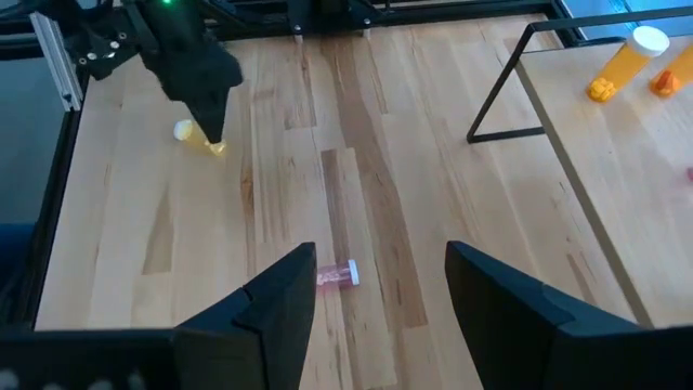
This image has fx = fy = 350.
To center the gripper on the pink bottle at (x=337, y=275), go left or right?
left
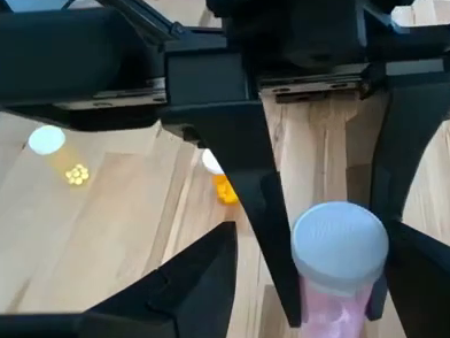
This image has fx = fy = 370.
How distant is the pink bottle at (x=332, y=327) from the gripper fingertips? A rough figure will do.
about 3 centimetres
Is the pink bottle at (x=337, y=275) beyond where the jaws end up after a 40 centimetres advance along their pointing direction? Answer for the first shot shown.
no
